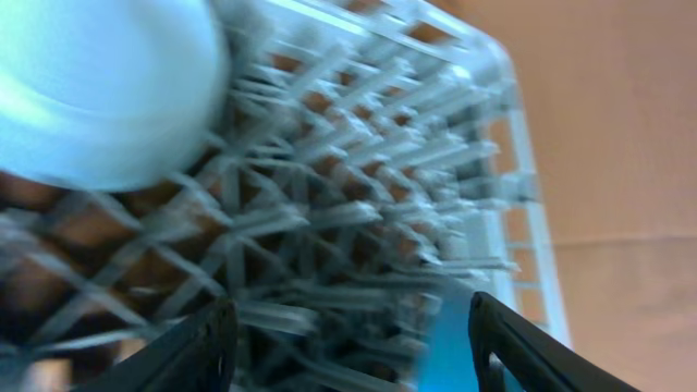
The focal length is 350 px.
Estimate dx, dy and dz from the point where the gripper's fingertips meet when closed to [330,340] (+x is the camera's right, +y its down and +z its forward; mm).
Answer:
(-11, 74, 169)

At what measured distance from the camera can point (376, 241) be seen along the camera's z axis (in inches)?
12.26

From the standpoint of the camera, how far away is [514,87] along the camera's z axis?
0.359 m

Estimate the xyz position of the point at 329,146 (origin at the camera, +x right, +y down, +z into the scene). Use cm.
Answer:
(-1.3, -4.0, 29.9)

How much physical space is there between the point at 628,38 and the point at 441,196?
0.260 meters

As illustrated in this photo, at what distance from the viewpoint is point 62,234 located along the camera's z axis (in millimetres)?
188

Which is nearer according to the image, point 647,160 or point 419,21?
point 419,21

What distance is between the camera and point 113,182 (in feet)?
0.535

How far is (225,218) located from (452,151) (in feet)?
0.797

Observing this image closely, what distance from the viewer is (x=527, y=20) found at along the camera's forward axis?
0.441 metres

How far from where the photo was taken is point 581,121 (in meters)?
0.403

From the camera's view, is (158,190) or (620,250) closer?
(158,190)

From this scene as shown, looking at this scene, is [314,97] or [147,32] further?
[314,97]

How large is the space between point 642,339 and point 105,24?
0.526 metres

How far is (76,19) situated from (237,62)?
0.123m

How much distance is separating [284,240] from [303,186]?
0.146 feet

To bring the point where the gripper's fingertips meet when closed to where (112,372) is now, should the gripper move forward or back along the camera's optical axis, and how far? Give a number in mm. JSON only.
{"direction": "back", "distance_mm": 38}

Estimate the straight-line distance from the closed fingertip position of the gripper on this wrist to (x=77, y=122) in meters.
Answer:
0.121

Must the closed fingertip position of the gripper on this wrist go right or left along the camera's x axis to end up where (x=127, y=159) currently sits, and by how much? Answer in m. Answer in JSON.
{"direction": "left", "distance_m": 0.093}

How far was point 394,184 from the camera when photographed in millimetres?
340

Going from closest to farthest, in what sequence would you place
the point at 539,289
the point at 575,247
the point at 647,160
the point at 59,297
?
the point at 59,297 < the point at 539,289 < the point at 647,160 < the point at 575,247

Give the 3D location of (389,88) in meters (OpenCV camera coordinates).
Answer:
(0.043, -0.104, 0.347)

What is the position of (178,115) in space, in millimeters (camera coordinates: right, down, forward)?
(-72, -34, 152)

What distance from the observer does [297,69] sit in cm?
28.8

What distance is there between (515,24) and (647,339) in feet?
1.295

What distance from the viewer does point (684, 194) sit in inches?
13.65

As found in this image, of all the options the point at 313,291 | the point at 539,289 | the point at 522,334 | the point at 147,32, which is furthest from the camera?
the point at 539,289
